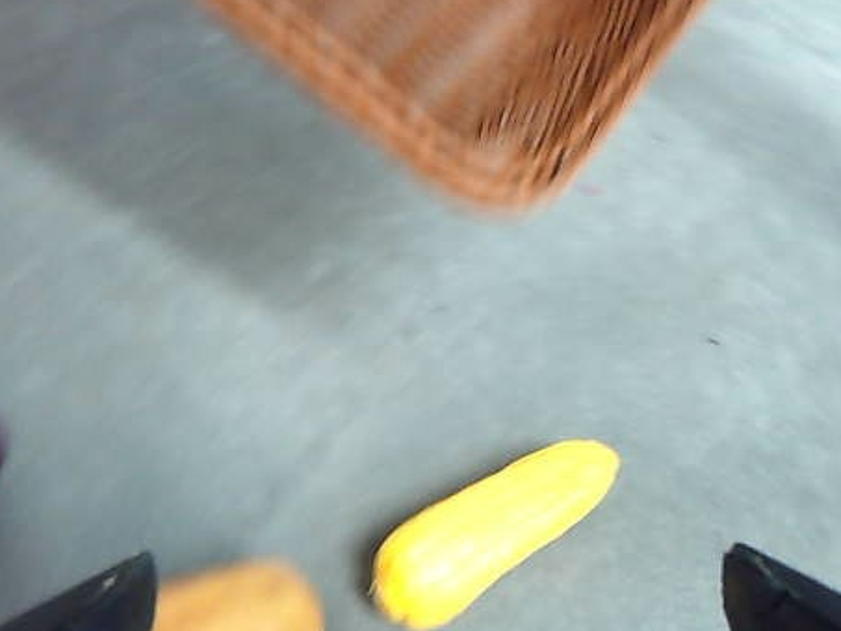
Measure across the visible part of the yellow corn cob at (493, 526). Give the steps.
Physical size ~ 3.9 cm
Edge pixels: (465, 489), (521, 561)
Apparent size = sqrt((521 - 465)**2 + (561 - 489)**2) = 91 px
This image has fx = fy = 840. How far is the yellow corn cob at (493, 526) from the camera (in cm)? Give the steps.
Depth = focal length * physical size / apparent size = 840 * 3.9 / 91 = 36.0 cm
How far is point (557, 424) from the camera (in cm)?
44.6
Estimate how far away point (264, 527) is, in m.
0.377
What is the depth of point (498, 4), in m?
0.444
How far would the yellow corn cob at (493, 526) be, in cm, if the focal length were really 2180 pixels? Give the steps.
Depth = focal length * physical size / apparent size = 2180 * 3.9 / 91 = 93.4 cm
